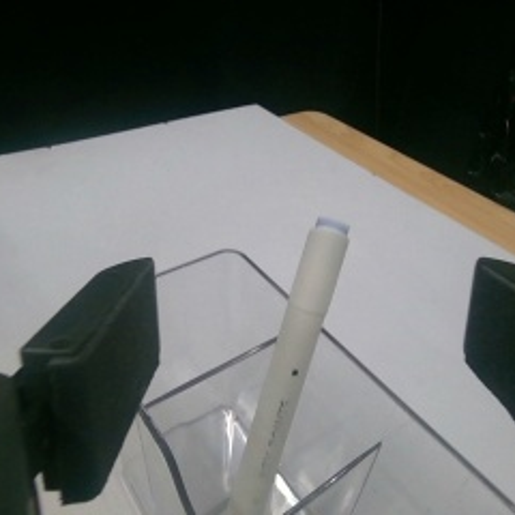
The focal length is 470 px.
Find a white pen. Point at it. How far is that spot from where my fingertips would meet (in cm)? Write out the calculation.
Where the fingertips would meet: at (300, 284), depth ≈ 11.2 cm
White pen: at (329, 241), depth ≈ 13.3 cm
Forward = object depth - fingertip depth = 13.3 - 11.2 = 2.1 cm
Right of the fingertips ≈ 1.0 cm
Down from the fingertips ≈ -1.1 cm
Total distance = √(forward² + right² + down²) = √(2.1² + 1.0² + (-1.1)²) = 2.6 cm
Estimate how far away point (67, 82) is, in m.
0.596
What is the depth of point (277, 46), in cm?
96.4
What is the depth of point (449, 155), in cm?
160.2
